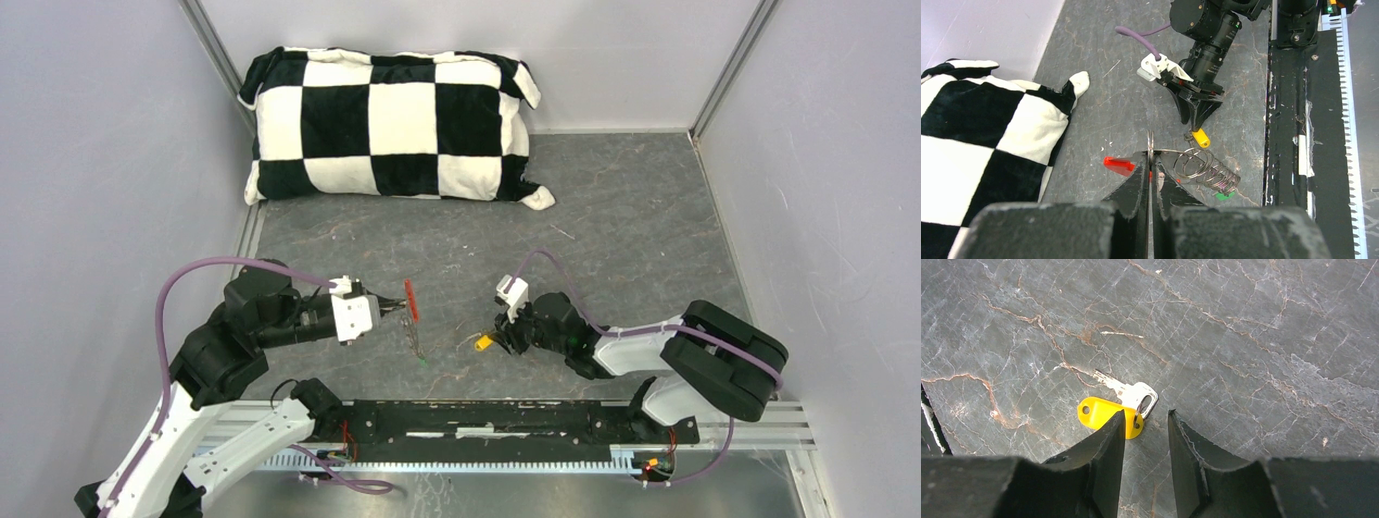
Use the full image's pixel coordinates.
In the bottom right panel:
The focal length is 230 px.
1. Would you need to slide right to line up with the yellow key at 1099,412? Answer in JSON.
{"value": false}
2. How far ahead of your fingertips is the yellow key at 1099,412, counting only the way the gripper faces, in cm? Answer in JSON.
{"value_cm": 0.9}
